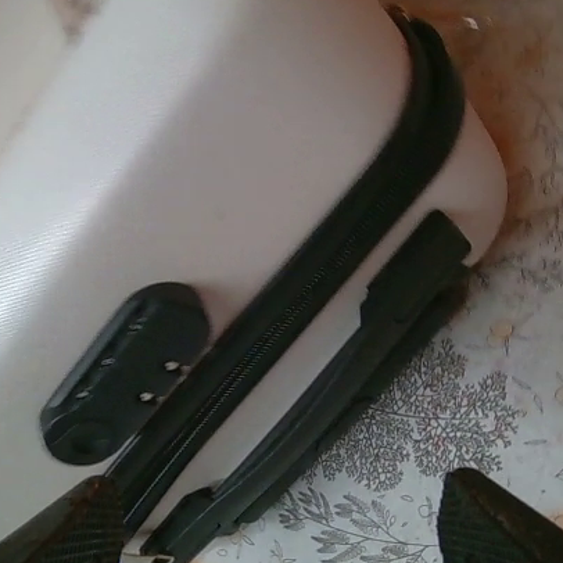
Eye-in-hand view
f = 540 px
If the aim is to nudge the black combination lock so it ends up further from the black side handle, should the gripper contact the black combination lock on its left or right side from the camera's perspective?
right
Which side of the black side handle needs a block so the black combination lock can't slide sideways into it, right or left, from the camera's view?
left
